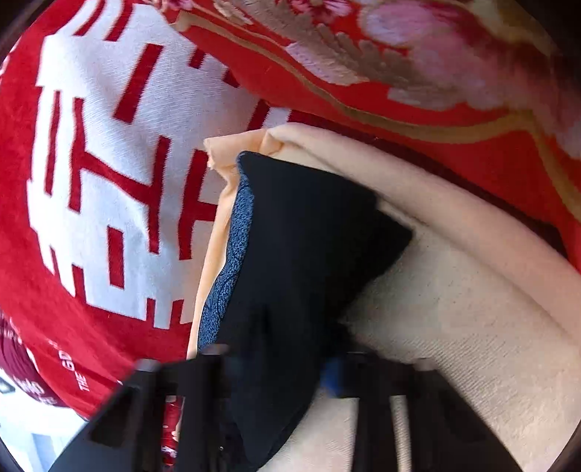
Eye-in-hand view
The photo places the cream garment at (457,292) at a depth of 7 cm.
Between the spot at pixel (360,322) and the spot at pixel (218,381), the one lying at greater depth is the spot at pixel (360,322).
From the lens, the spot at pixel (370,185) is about 10 cm away.
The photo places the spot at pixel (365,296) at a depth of 10 cm.
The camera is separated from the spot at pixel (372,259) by 9 cm.
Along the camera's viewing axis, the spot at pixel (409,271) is 8 cm out.
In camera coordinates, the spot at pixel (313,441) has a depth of 10 cm.
